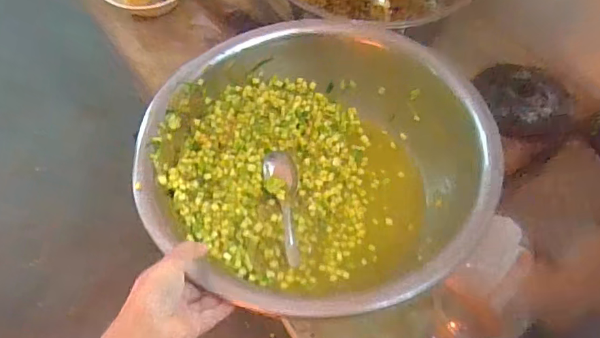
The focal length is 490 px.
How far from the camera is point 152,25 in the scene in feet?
3.044

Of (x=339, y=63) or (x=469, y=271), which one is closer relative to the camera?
(x=469, y=271)

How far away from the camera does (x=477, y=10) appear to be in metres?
0.869

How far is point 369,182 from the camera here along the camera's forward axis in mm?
678

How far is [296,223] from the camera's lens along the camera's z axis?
614mm

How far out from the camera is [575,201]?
0.713 metres

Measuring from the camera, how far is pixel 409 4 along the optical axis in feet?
3.021

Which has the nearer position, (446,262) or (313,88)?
(446,262)

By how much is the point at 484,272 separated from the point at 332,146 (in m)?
0.258

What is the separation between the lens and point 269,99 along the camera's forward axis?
0.714 meters

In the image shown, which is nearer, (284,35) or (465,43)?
(284,35)

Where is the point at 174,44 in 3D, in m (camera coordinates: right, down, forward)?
(-0.221, -0.218, 0.859)

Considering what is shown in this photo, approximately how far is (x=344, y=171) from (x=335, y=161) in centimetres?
1.9

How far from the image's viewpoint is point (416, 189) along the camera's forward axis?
26.44 inches

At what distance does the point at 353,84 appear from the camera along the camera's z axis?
2.431 feet

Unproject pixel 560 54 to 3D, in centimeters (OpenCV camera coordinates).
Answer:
(42.1, -18.6, 79.1)

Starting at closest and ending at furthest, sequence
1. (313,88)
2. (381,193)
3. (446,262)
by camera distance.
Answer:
1. (446,262)
2. (381,193)
3. (313,88)

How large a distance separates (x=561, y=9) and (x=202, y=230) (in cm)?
65.1

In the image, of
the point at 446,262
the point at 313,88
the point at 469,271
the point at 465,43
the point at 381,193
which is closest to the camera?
the point at 446,262

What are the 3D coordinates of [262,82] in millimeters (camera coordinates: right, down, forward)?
(-56, -128, 720)

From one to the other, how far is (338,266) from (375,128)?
0.768ft

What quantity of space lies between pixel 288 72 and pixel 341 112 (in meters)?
0.100

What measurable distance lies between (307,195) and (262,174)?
7.0 cm
